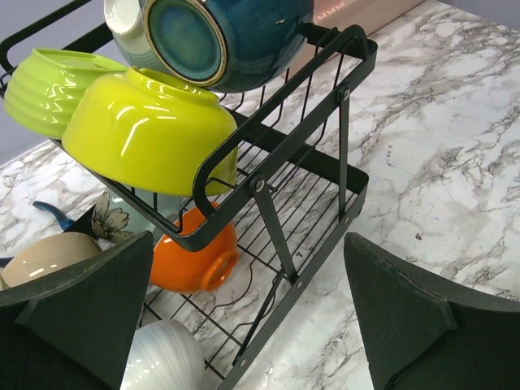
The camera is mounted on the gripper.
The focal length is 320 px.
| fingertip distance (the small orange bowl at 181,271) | 0.20 meters |
